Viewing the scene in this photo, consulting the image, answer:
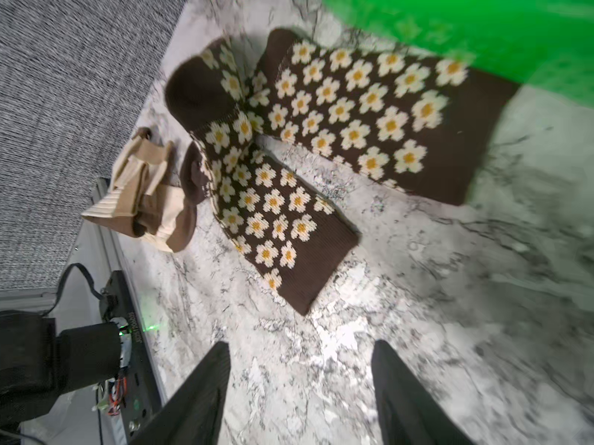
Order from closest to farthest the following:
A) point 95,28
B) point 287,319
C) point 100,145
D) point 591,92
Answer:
1. point 591,92
2. point 287,319
3. point 95,28
4. point 100,145

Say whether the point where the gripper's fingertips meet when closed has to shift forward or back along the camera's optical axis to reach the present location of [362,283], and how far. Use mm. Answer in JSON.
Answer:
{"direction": "forward", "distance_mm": 70}

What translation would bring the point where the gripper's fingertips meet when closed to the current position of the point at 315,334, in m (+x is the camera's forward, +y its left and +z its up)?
(0.087, -0.011, -0.027)

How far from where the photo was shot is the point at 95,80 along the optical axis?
0.412 metres

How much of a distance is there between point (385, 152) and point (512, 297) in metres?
0.099

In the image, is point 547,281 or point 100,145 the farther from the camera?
point 100,145

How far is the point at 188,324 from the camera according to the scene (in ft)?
0.889

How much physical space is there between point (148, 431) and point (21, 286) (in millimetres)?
727

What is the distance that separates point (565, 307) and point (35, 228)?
2.399ft

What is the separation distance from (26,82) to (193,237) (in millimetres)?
363

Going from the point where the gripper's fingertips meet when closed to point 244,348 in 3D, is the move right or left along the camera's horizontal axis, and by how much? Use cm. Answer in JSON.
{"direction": "left", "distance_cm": 4.7}

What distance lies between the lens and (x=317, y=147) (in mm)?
191

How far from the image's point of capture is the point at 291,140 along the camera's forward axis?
207 millimetres

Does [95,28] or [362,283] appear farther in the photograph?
[95,28]

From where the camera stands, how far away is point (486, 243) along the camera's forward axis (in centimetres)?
13.0

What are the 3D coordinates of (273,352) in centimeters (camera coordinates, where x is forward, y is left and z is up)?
(20.2, 1.9, -9.7)

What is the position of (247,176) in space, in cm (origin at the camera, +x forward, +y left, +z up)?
(21.9, 4.4, 3.8)

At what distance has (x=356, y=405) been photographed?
160 millimetres

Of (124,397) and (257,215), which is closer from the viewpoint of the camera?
(257,215)

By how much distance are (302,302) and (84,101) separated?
496mm

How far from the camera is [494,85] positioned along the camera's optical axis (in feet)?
0.434

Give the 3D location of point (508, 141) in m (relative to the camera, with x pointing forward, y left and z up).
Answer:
(0.130, -0.113, 0.040)

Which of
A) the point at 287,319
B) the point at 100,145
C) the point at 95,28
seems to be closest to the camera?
the point at 287,319

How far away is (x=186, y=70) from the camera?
6.89 inches

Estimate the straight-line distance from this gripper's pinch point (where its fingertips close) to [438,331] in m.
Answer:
0.088

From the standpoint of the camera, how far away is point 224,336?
237mm

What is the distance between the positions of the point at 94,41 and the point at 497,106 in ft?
1.752
